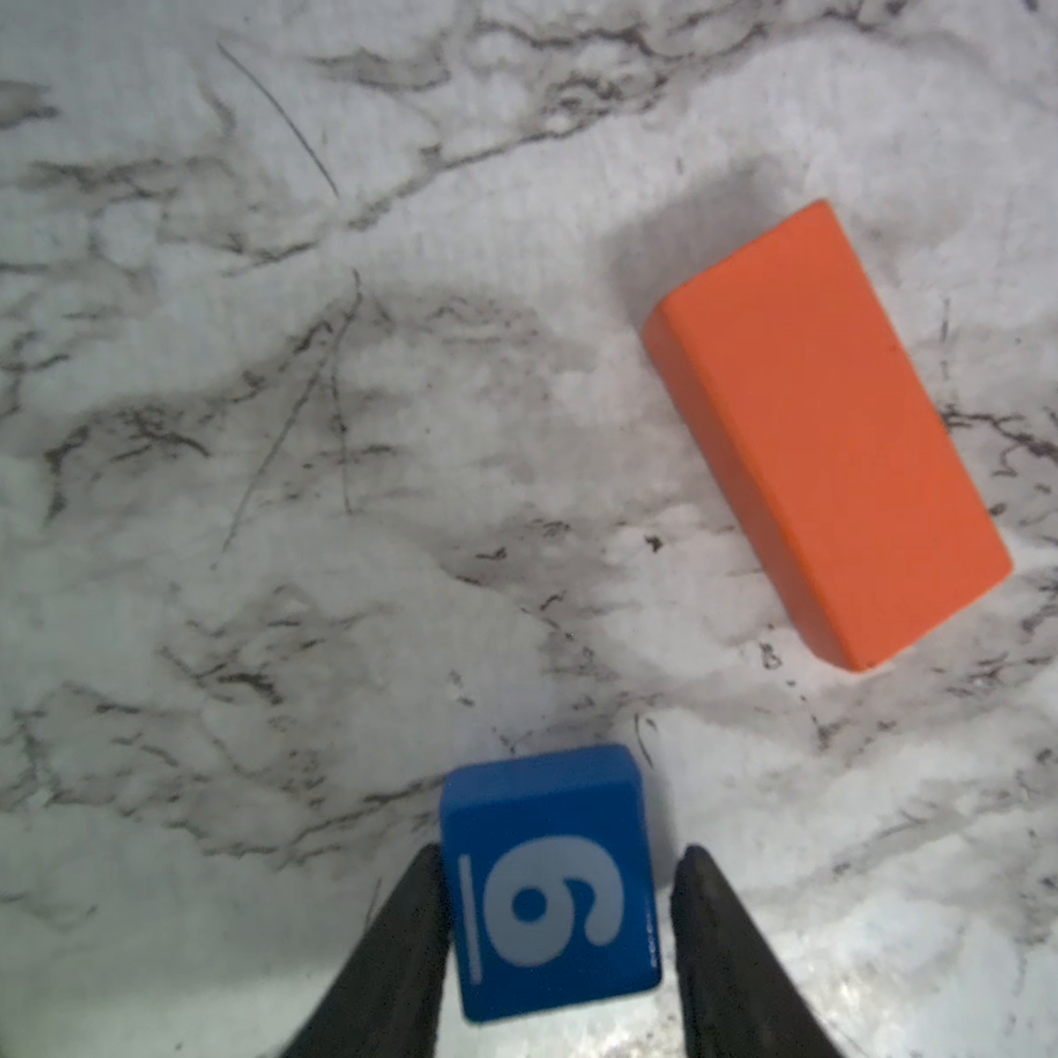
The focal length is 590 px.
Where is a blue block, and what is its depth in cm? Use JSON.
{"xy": [547, 843], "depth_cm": 8.4}
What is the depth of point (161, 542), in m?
0.094
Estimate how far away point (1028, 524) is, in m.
0.105
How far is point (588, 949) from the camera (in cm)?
8.4
